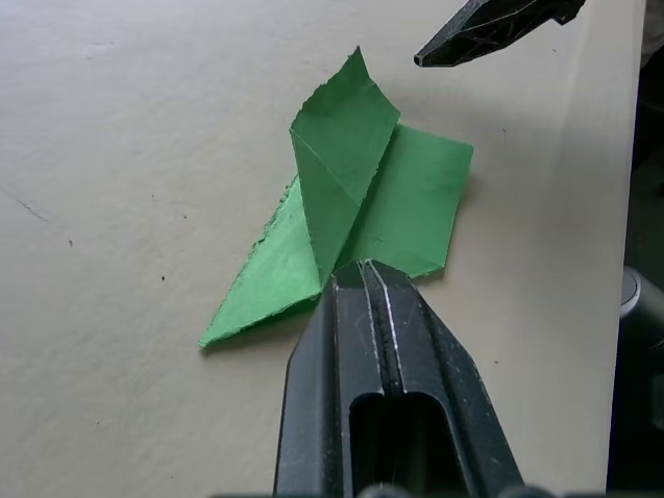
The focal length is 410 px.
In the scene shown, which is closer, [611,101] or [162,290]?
[162,290]

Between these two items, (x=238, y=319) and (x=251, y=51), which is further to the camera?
(x=251, y=51)

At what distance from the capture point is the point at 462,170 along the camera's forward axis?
0.197 metres

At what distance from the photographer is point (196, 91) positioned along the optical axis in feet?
0.637

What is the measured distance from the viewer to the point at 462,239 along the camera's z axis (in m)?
0.179

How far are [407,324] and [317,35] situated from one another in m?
0.235

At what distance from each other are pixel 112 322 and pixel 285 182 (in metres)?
0.085

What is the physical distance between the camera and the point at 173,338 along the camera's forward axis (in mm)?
128

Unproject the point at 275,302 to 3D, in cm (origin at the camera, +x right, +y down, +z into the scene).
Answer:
(-1.8, 1.7, 13.4)

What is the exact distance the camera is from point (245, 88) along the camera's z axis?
0.205 metres

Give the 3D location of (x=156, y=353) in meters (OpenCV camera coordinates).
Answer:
(-0.054, 0.032, 0.125)

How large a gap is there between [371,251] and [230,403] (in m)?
0.072

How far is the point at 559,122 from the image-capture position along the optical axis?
25.8 centimetres

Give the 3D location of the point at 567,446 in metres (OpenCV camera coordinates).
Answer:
(0.082, 0.069, 0.140)

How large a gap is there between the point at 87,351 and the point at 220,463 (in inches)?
2.06

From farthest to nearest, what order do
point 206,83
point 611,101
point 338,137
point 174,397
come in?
point 611,101 > point 206,83 > point 338,137 > point 174,397

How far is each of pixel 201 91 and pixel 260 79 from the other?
0.032 m

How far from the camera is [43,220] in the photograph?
0.139 meters

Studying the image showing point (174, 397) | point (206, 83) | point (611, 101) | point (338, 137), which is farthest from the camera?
point (611, 101)

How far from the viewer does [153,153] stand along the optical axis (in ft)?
0.550

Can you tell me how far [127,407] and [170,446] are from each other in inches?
0.66

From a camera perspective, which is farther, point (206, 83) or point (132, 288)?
point (206, 83)

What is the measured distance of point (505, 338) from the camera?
0.158 meters
